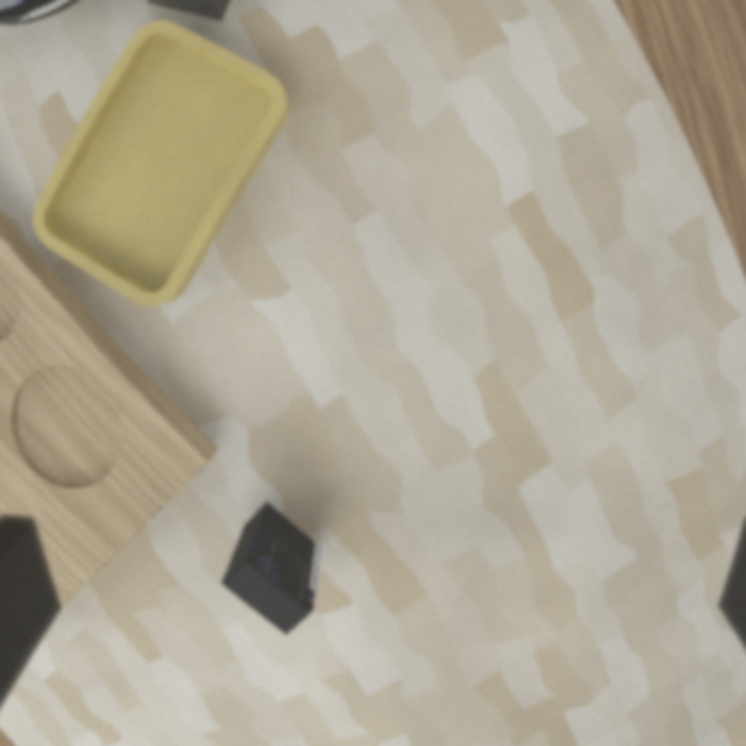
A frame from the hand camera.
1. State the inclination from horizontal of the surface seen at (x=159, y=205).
Around 0 deg
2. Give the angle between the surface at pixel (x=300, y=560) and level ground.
Around 90 deg
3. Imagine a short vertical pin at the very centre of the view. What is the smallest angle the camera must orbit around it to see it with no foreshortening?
Around 80 deg
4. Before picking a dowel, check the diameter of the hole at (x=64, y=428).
Around 5 centimeters
